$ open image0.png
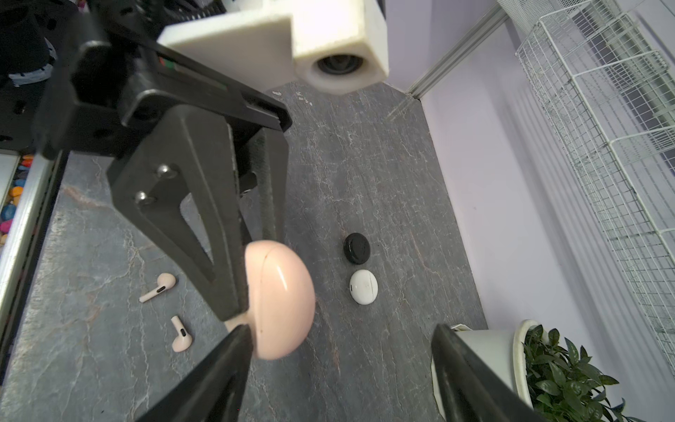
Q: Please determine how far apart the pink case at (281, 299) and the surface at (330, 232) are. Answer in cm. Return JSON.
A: {"result_cm": 30.1}
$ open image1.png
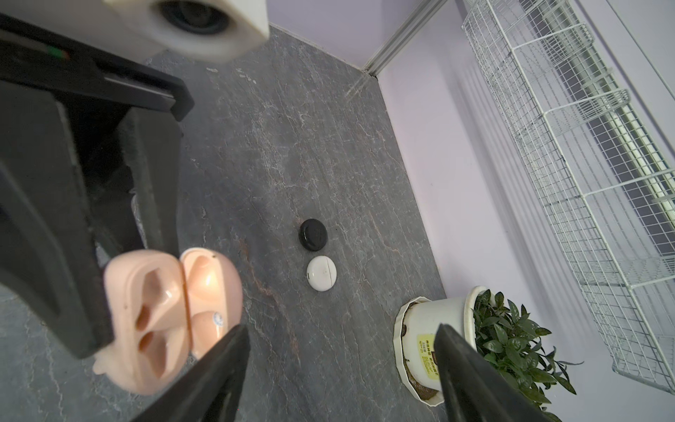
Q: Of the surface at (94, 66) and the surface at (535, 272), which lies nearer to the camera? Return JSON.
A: {"result": "surface at (94, 66)"}
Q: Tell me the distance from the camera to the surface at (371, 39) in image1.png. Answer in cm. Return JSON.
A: {"result_cm": 66.9}
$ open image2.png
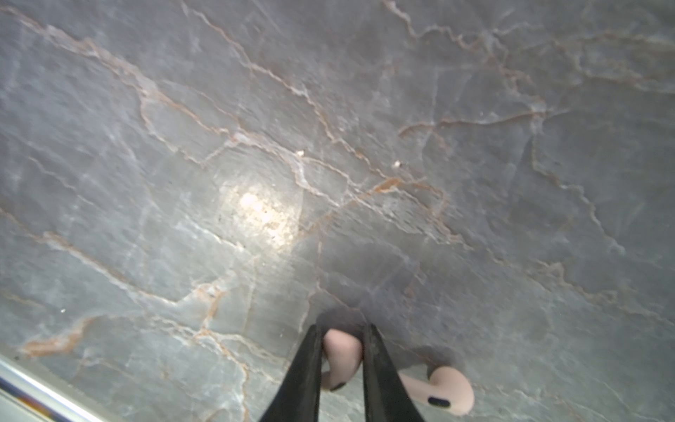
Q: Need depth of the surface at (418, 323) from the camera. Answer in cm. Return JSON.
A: {"result_cm": 9.4}
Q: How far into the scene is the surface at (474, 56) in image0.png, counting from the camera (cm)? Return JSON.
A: {"result_cm": 65.5}
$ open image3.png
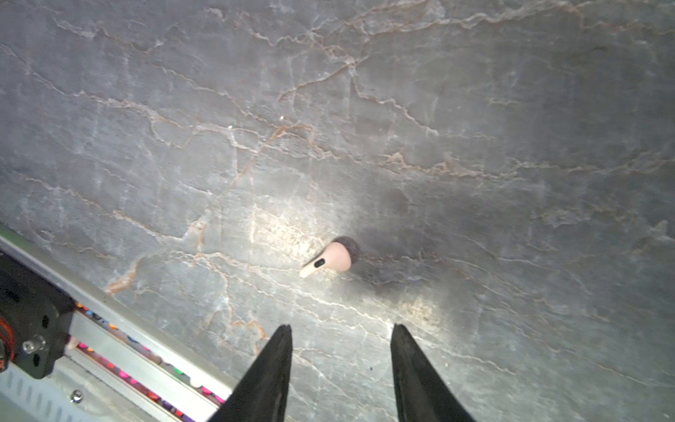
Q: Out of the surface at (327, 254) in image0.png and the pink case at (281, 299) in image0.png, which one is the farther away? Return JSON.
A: {"result": "surface at (327, 254) in image0.png"}
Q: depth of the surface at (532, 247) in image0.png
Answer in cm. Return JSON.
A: {"result_cm": 51.8}
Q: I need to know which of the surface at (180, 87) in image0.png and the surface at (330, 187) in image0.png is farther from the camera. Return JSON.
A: {"result": "surface at (330, 187) in image0.png"}
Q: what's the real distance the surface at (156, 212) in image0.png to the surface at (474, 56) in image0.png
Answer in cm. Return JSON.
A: {"result_cm": 81.2}
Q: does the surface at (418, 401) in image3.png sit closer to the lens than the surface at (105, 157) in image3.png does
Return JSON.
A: {"result": true}
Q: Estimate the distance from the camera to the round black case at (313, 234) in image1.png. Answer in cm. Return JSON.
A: {"result_cm": 38.2}
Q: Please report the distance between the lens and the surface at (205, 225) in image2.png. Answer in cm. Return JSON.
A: {"result_cm": 9.0}
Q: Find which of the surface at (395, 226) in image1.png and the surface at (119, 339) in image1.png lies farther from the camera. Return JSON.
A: {"result": "surface at (395, 226) in image1.png"}
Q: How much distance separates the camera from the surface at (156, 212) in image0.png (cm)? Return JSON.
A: {"result_cm": 10.5}
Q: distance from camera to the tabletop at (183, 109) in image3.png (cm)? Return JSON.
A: {"result_cm": 14.9}
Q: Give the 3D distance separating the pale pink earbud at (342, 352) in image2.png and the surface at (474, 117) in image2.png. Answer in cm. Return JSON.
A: {"result_cm": 9.2}
